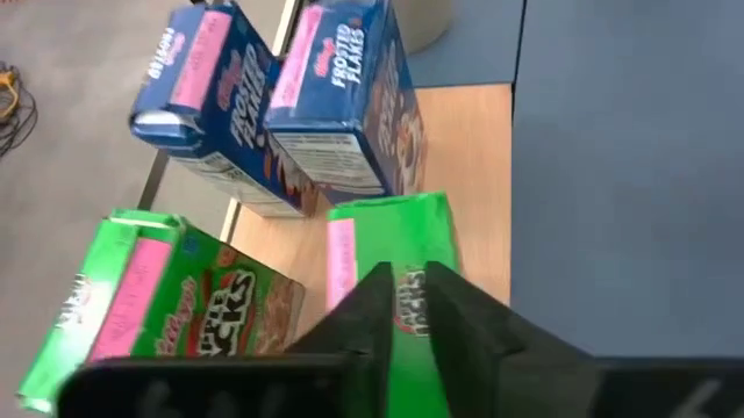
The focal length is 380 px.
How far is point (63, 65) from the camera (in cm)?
199.1
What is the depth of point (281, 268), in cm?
25.8
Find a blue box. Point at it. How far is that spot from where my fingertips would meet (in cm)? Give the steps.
Where the fingertips would meet: at (410, 278), depth ~ 11.0 cm
Blue box: at (213, 71), depth ~ 17.1 cm
Ahead = object depth - fingertip depth = 17.1 - 11.0 = 6.1 cm
Right of the fingertips ~ -8.4 cm
Down from the fingertips ~ -8.4 cm
Straight-line distance = sqrt(ahead**2 + right**2 + down**2) = sqrt(6.1**2 + (-8.4)**2 + (-8.4)**2) = 13.4 cm
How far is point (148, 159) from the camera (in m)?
1.56
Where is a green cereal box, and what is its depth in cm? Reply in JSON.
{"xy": [174, 296], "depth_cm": 14.1}
